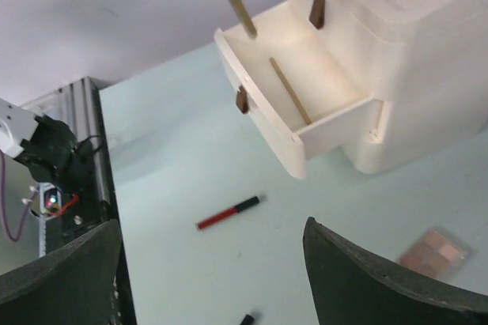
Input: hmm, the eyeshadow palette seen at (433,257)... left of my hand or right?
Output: Right
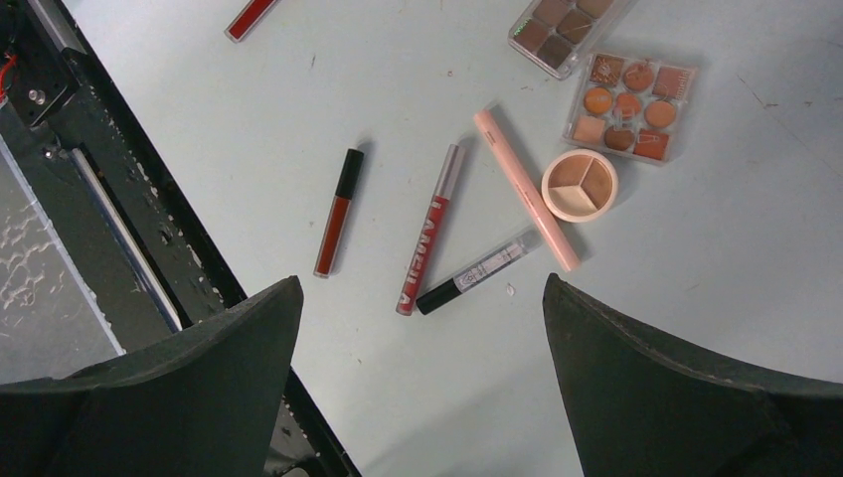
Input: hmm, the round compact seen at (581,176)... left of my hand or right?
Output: Right
